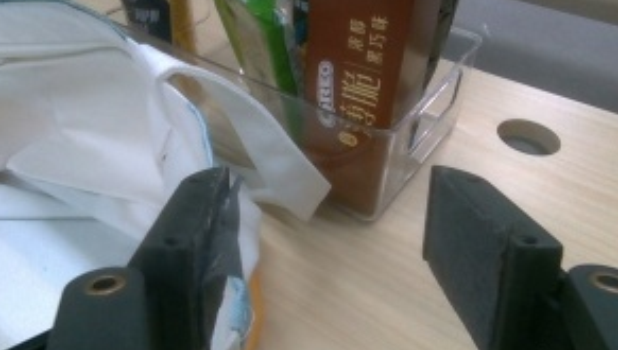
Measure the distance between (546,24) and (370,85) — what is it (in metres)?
2.246

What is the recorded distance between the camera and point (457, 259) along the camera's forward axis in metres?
0.089

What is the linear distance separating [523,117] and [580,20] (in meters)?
2.158

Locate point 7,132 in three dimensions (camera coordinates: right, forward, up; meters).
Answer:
(-0.210, 0.311, 0.030)

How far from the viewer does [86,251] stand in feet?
0.909

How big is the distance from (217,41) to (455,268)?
0.452 m

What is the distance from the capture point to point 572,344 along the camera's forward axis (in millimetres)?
67

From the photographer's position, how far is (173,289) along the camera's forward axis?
0.071 meters

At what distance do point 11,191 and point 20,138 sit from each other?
0.131ft

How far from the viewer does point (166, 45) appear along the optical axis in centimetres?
32.3

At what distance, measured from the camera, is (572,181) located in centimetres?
35.4

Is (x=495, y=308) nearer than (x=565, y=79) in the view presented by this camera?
Yes

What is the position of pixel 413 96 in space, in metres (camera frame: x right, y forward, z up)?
(0.060, 0.270, 0.046)

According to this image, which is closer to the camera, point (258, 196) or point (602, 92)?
point (258, 196)

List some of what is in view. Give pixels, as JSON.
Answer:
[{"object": "clear tray", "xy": [413, 128]}]

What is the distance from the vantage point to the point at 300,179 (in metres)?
0.225

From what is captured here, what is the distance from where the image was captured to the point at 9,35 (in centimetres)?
24.1

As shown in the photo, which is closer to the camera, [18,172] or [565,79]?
[18,172]
